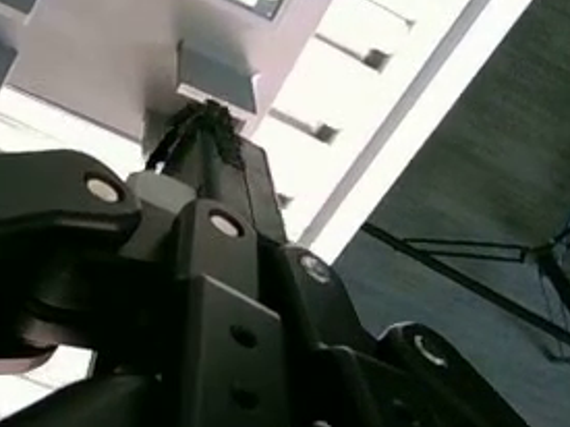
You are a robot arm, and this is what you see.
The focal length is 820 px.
Q1. what is the distance from camera to pixel [477, 309] minus the distance to pixel [255, 372]
I need it in cm.
A1. 144

Q2. Need depth of pixel [309, 340] from the camera. I need it in cm.
A2. 11

Q3. Please identify which of pixel [212, 262] and pixel [303, 75] is nearest the camera.
A3. pixel [212, 262]

Q4. does pixel [550, 139] exceed 200 centimeters in distance from the camera
Answer yes or no.
A4. No

Q5. i need the depth for pixel [77, 5]
I need it in cm.
A5. 33

Q6. Let me check the distance from pixel [477, 309] to pixel [550, 139]. I need it in cm.
A6. 34

